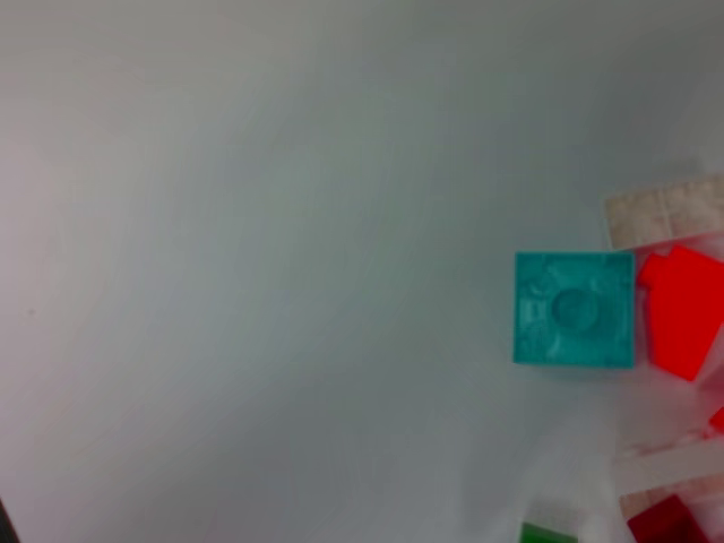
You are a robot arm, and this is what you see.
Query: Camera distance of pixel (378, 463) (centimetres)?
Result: 20.9 cm
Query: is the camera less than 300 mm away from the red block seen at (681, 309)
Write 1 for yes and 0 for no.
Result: 1
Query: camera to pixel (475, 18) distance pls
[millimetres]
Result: 218 mm
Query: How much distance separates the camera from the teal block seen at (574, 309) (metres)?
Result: 0.191 m
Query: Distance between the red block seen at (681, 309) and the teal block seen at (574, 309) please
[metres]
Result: 0.027 m
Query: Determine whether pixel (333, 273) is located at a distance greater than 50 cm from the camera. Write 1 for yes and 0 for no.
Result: 0
